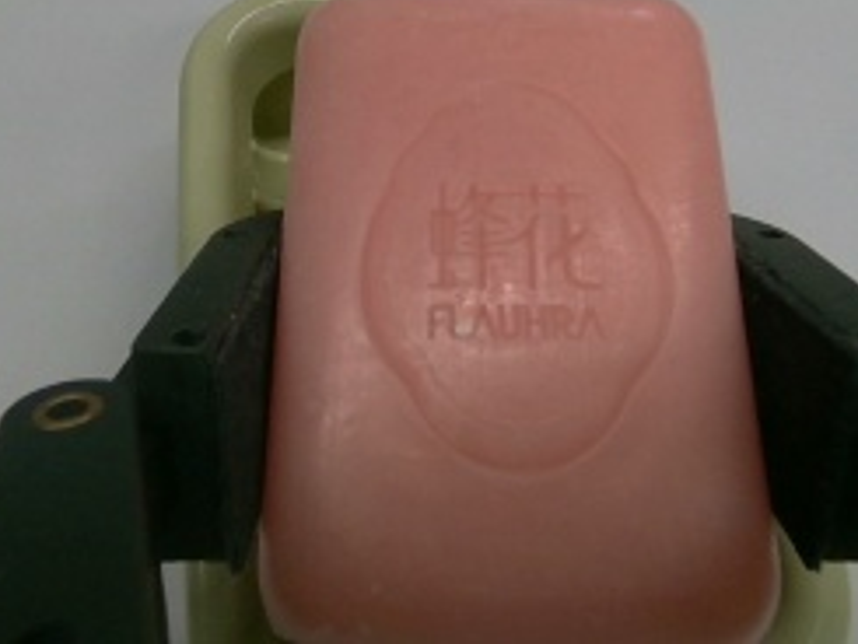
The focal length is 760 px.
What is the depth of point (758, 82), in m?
0.170
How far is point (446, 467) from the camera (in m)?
0.073
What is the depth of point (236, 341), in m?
0.072
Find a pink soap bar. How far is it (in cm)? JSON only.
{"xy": [520, 495], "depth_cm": 7.3}
